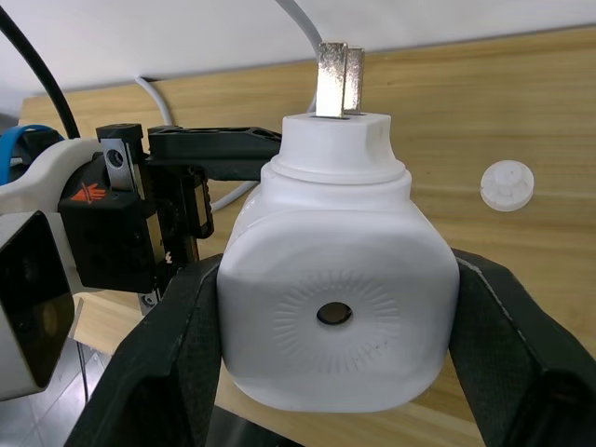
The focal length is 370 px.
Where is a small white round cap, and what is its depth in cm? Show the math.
Position in the image: (507, 184)
Endpoints: (507, 160), (507, 211)
Apparent size = 211 - 160 = 51 px
Physical size ≈ 3.1 cm
Distance = focal length × physical size / apparent size = 370 × 3.1 / 51 = 22.5 cm
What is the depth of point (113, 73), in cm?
40.7
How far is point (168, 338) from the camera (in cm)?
6.3
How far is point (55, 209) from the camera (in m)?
0.122
